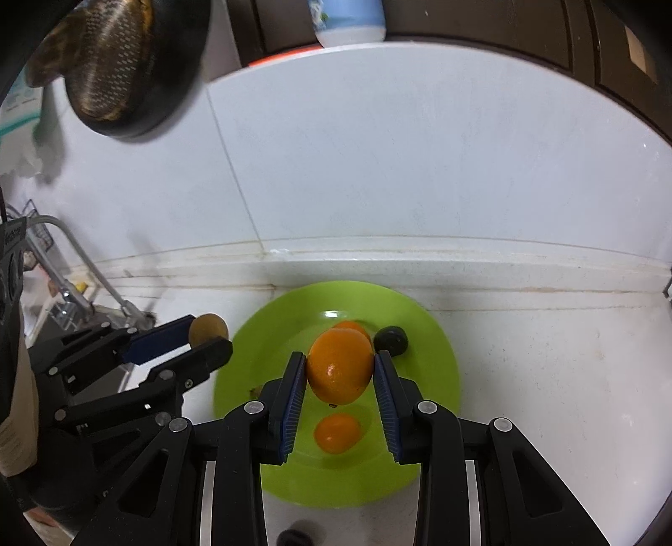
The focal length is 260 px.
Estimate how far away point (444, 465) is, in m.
0.05
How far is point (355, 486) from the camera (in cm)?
14.6
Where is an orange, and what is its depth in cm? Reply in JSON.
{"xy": [339, 368], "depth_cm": 10.8}
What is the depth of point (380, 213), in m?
0.23
